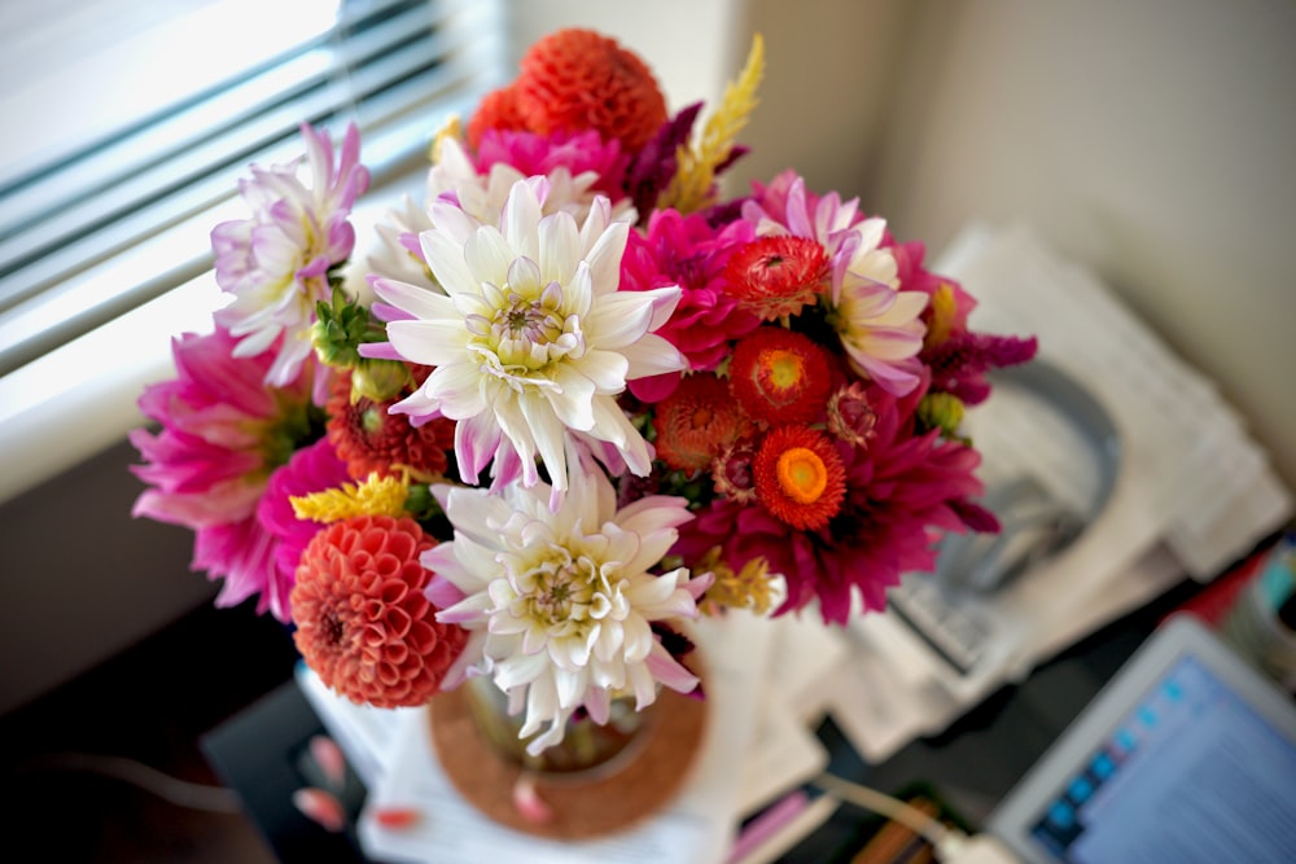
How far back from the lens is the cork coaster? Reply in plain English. Measured from the camera, the cork coaster is 79.1 cm away.
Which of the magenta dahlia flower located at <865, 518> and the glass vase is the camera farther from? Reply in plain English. Comparing the magenta dahlia flower located at <865, 518> with the glass vase, the object at greater depth is the glass vase.
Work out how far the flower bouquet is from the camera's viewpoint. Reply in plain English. From where the picture was taken, the flower bouquet is about 51.9 cm away.
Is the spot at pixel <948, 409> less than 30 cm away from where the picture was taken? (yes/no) No.
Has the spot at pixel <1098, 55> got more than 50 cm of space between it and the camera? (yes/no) Yes.
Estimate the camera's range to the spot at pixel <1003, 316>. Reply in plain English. The camera is separated from the spot at pixel <1003, 316> by 98.2 cm.
